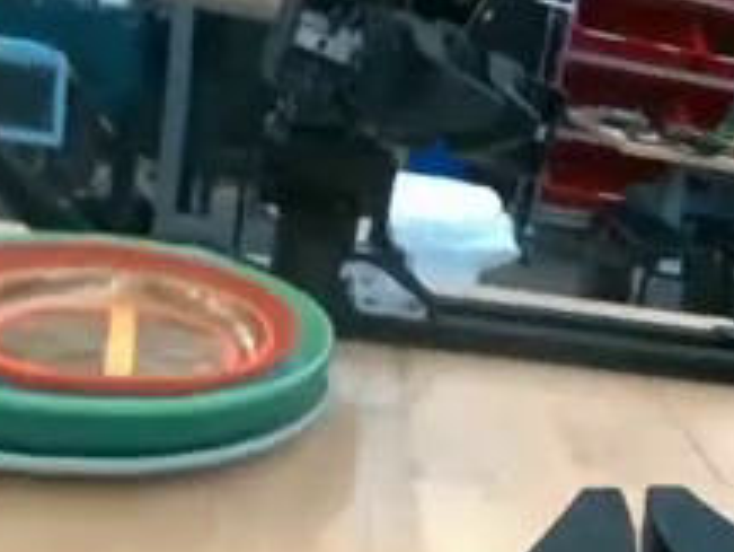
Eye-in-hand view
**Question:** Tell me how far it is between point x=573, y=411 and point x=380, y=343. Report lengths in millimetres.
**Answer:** 145

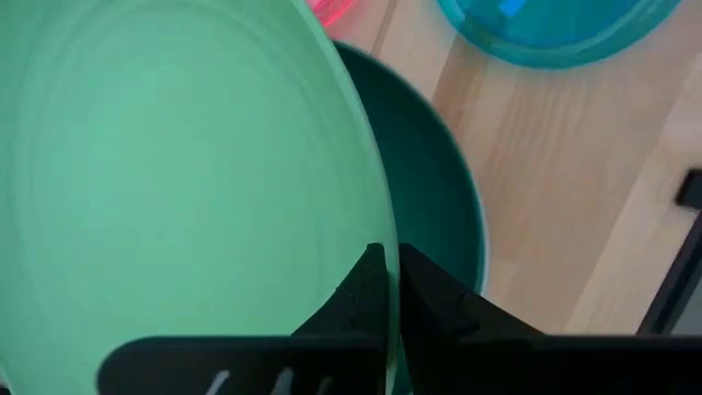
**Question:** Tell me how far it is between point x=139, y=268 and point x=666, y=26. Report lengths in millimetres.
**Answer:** 338

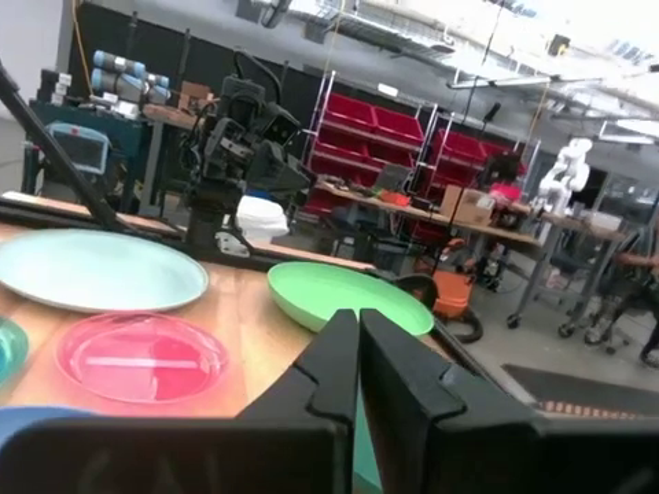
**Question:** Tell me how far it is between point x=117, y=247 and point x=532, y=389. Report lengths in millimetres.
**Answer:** 2544

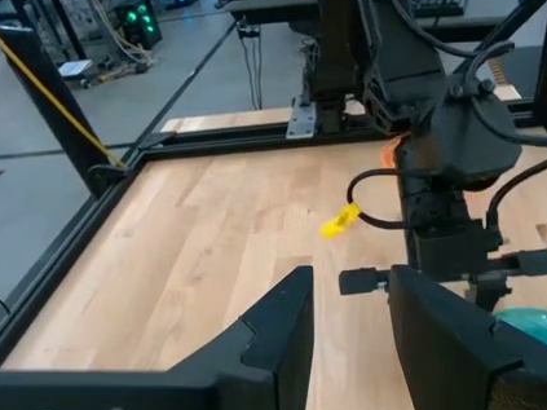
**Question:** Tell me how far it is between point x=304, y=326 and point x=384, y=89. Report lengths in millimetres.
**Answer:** 313

